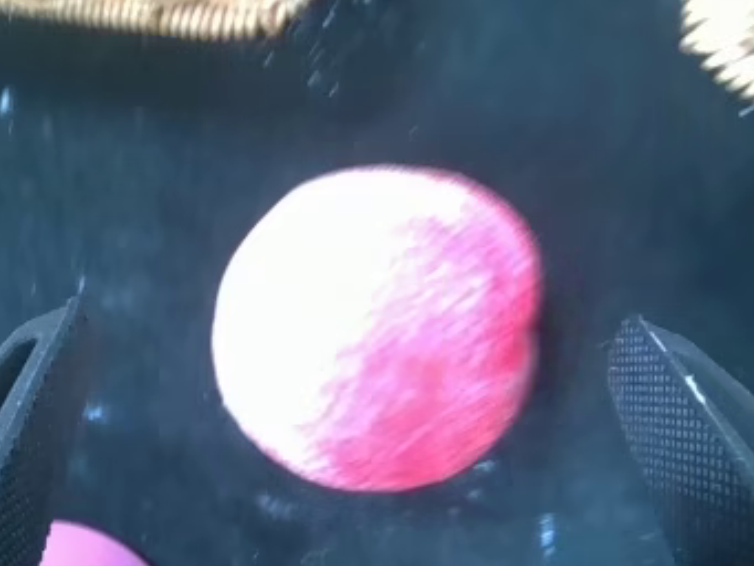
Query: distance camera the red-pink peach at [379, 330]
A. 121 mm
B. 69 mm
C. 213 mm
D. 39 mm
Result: A
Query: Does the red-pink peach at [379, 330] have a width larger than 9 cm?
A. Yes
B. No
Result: B
